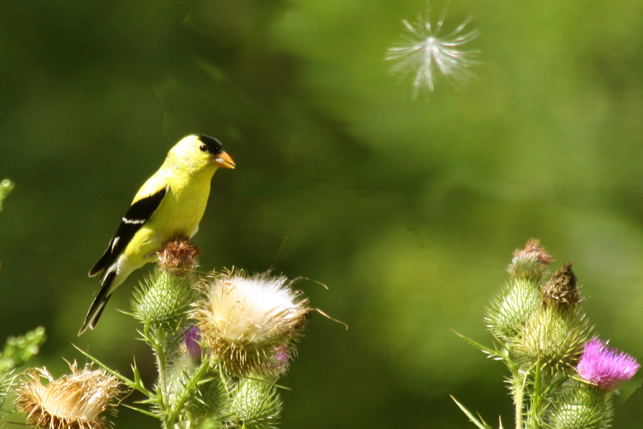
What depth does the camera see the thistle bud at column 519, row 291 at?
21.2 in

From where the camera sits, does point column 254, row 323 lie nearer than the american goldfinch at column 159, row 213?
Yes

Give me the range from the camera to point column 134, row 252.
22.8 in

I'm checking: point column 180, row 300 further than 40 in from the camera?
No

